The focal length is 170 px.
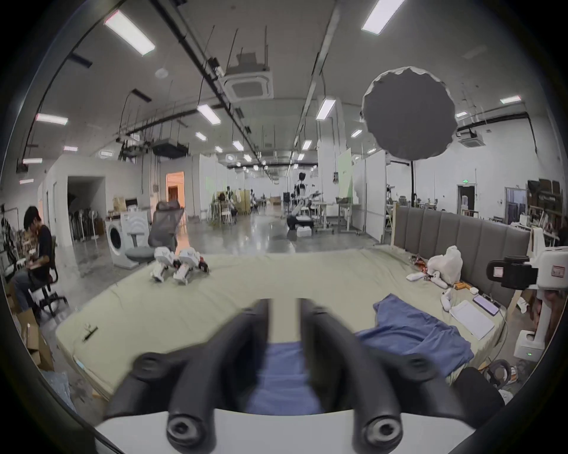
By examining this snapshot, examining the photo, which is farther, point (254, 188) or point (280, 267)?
point (254, 188)

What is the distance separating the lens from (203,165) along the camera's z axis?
21.211 feet

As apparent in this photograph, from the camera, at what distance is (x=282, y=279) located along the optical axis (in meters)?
0.854

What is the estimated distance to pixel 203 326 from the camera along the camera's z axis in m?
0.474

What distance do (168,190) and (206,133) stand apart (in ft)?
10.406

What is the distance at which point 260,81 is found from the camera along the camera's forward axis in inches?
96.17

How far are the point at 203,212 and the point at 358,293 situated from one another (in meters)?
7.120

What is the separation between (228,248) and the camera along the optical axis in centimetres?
310.8

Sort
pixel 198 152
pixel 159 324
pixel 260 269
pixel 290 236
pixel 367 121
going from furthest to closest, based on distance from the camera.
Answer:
pixel 198 152 > pixel 290 236 > pixel 367 121 > pixel 260 269 > pixel 159 324

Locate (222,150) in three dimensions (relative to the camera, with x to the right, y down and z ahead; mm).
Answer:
(-2957, -3724, 7181)

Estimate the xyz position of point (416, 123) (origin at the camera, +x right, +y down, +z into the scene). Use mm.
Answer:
(1049, -829, 881)

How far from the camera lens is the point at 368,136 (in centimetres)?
631.0

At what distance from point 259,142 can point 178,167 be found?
4254 millimetres

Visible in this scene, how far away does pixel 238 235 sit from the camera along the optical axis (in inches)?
163.48

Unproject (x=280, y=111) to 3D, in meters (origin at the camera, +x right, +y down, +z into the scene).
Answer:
(-0.155, -5.094, 6.225)

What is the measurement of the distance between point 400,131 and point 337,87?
553.6cm

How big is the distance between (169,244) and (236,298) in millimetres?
1400

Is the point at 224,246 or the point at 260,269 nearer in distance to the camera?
the point at 260,269

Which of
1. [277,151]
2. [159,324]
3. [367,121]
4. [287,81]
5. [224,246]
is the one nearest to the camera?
[159,324]

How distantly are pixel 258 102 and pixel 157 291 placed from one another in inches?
294.84

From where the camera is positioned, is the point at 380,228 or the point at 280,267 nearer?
the point at 280,267

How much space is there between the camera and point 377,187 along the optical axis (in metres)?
2.888

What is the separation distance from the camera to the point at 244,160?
25.153 ft
